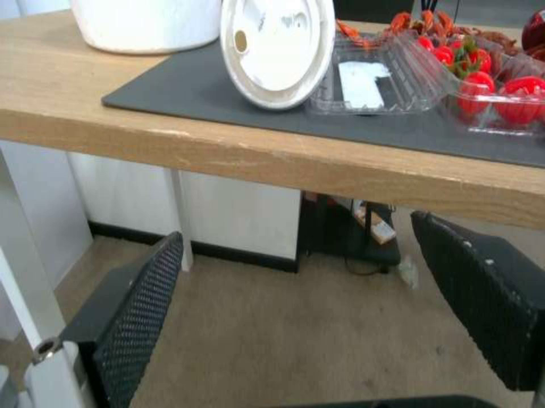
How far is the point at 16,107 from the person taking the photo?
232 mm

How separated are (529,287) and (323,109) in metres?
0.169

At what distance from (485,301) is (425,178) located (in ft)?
0.372

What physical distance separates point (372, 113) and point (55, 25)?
1.760ft

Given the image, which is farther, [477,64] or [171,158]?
[477,64]

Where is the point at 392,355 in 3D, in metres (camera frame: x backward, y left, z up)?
(-0.913, -0.398, -0.366)

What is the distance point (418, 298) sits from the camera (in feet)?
3.519

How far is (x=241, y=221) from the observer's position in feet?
3.478

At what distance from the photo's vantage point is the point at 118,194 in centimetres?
108.1

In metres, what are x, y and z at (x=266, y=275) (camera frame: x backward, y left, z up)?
(-1.102, 0.020, -0.199)

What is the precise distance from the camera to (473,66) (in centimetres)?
27.4

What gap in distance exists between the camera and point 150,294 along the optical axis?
3.70 inches

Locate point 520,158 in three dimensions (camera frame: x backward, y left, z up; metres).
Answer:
(-0.193, -0.175, 0.026)

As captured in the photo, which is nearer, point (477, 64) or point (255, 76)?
point (255, 76)

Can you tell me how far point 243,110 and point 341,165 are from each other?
0.096 meters

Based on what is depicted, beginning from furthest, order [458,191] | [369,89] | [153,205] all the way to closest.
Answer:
[153,205] → [369,89] → [458,191]

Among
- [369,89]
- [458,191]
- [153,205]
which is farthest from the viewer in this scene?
[153,205]

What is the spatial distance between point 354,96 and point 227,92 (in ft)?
0.392

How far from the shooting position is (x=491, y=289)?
0.077m

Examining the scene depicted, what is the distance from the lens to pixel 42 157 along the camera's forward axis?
927 mm

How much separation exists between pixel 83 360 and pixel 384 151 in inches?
7.57

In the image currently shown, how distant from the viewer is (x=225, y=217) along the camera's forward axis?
3.495ft

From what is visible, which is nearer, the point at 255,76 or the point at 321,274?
the point at 255,76
